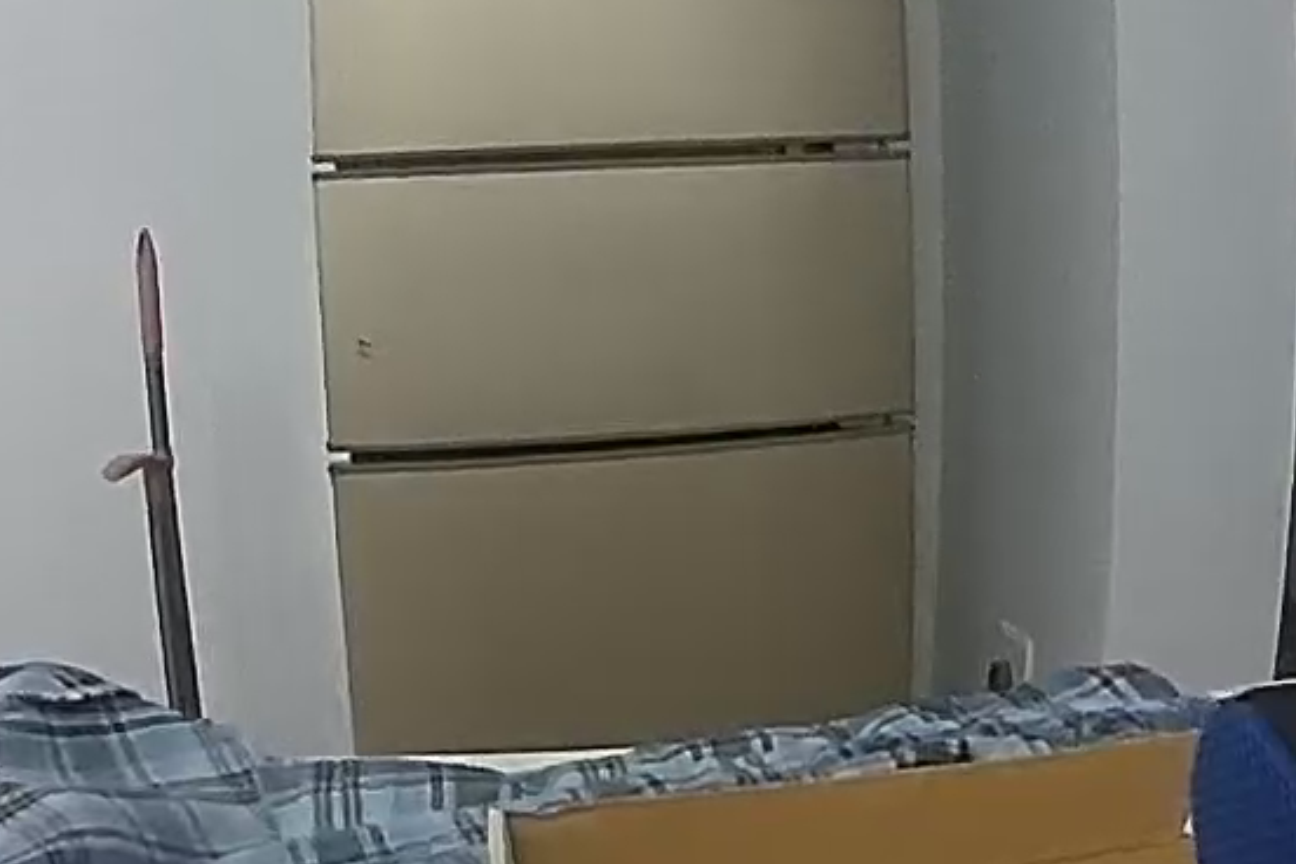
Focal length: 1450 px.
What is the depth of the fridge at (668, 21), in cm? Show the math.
True size ~ 51.5 cm
Edge pixels: (313, 34), (899, 14)
Apparent size = sqrt((899 - 313)**2 + (34 - 14)**2) = 586 px
Depth = focal length * true size / apparent size = 1450 * 51.5 / 586 = 127.4 cm
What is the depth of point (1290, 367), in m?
1.45
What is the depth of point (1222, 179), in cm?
141.5
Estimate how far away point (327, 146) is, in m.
1.20
